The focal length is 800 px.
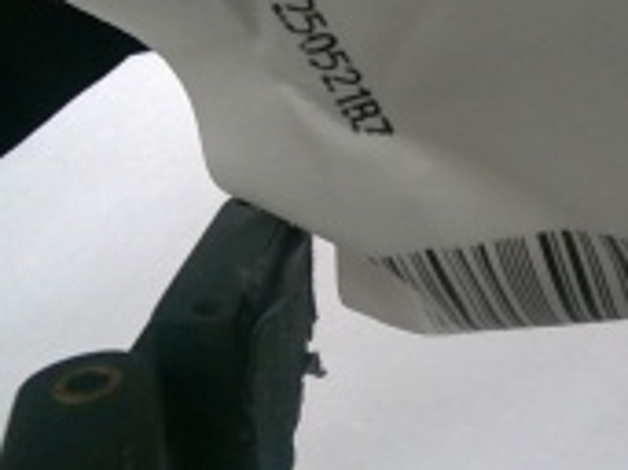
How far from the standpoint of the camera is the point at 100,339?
294 millimetres

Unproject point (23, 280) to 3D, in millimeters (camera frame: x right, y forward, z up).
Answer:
(-118, 350, -18)

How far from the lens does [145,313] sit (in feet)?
0.976

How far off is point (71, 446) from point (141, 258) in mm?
269

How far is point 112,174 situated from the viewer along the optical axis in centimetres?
41.0

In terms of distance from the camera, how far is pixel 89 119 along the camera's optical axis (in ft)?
1.593

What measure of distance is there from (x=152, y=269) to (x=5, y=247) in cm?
9.8

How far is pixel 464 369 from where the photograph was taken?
216 millimetres

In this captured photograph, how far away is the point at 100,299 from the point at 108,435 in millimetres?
256

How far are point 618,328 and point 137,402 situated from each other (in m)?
0.165

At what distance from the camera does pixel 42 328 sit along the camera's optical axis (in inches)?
12.41

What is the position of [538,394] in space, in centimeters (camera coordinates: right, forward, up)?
(5.7, 19.8, -4.0)

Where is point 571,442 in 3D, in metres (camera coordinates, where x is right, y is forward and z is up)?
(0.060, 0.183, -0.049)

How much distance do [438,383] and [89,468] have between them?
0.159 metres

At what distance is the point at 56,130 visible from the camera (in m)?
0.488

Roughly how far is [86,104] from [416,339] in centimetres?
34.2

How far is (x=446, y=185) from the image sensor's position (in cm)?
7.6

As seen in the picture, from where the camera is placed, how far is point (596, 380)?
19.5 centimetres
